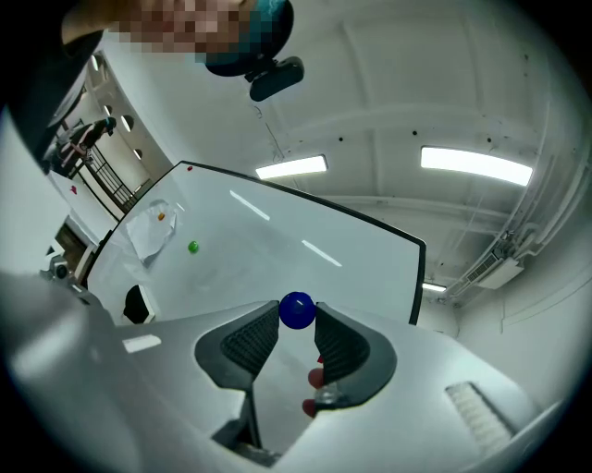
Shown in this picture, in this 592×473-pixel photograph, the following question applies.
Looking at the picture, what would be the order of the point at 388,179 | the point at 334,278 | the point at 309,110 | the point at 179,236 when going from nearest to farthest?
the point at 334,278, the point at 179,236, the point at 309,110, the point at 388,179

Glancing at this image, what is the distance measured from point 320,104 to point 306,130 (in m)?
0.475

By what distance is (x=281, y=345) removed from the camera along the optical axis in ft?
0.700

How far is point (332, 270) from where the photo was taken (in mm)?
285

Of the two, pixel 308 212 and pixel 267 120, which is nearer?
pixel 308 212

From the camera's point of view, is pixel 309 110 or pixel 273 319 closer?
pixel 273 319

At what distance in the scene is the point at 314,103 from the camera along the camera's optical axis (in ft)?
5.129

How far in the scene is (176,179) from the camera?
21.04 inches

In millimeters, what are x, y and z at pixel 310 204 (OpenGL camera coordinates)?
(36, 81, -381)

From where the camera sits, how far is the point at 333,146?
77.68 inches

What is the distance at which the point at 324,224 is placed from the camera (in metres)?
0.346

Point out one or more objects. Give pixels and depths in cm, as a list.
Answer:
- blue magnet (296,309): 9.7 cm

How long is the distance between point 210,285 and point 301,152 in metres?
2.588

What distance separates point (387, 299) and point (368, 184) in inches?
92.83

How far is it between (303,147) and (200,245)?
245.6cm

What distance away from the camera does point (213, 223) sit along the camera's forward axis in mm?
369

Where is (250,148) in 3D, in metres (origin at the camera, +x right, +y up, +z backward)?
(-0.816, 1.487, -2.138)

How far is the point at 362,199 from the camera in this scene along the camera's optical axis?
2.306m
